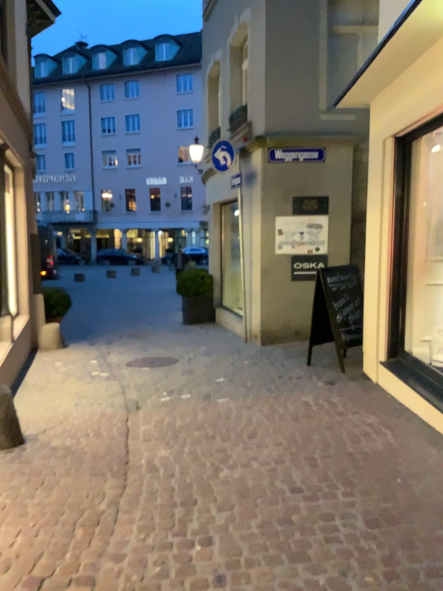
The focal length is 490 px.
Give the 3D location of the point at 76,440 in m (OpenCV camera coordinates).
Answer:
(-1.12, 1.17, 3.82)

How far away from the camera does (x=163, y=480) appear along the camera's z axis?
10.3ft

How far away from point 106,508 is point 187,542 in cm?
60

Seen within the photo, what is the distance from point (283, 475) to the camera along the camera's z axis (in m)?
3.12

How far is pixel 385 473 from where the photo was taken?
10.1 ft

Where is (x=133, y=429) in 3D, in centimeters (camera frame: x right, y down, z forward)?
(-72, 116, 409)

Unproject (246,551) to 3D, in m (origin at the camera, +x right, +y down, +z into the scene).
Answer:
(0.12, 1.23, 2.31)

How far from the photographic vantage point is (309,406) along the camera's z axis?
458 centimetres

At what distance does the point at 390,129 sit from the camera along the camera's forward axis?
4.54 metres

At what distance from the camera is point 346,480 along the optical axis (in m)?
3.01

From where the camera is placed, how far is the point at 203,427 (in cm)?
412

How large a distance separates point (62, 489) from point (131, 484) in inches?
16.2

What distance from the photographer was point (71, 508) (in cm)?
277

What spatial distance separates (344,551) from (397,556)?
0.76ft

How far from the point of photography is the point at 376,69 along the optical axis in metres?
4.29
